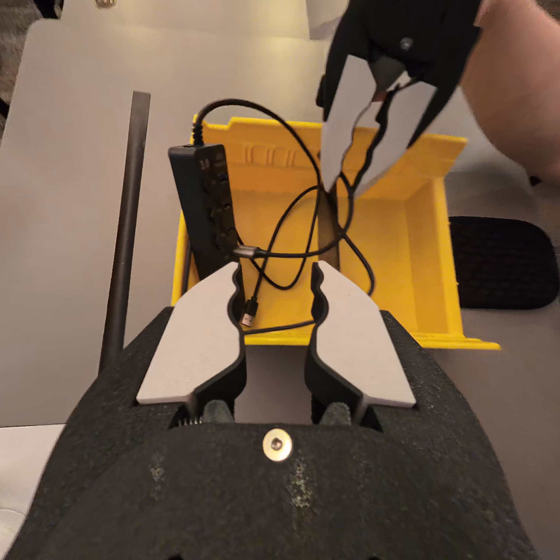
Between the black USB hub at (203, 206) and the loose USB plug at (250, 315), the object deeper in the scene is the loose USB plug.
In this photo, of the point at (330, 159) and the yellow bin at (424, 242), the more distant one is the yellow bin at (424, 242).
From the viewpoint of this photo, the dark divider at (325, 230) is 284 millimeters away.
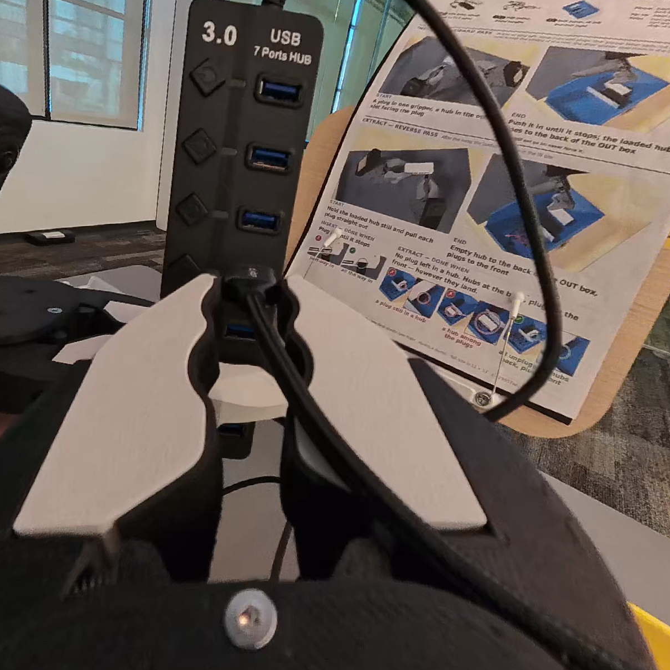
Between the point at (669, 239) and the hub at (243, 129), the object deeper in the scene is the point at (669, 239).
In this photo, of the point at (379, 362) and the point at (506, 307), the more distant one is the point at (506, 307).
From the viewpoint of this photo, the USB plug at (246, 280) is 133 millimeters away.
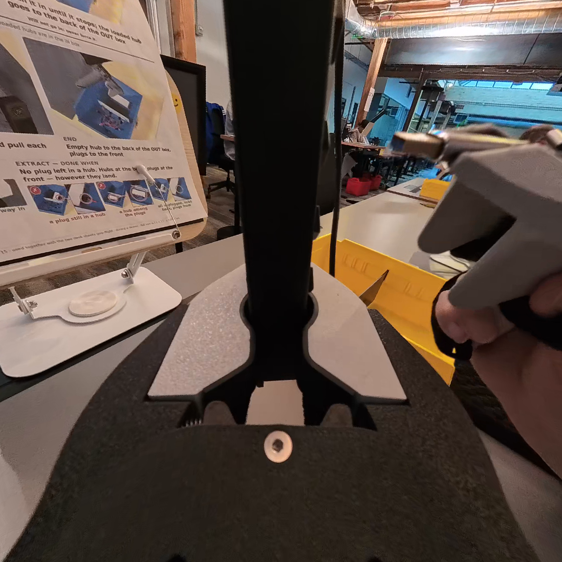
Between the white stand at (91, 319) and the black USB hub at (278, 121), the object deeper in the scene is the white stand.
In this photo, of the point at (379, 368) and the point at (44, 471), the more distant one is the point at (44, 471).
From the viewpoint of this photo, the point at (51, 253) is 241 millimeters away.
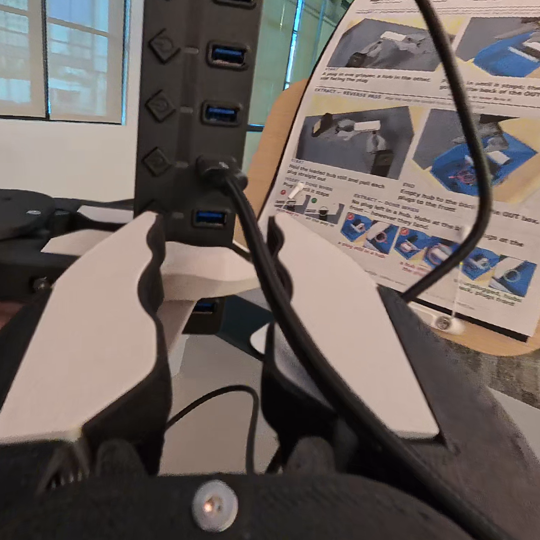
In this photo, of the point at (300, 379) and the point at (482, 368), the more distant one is the point at (482, 368).
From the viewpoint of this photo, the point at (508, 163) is 380 millimeters away.
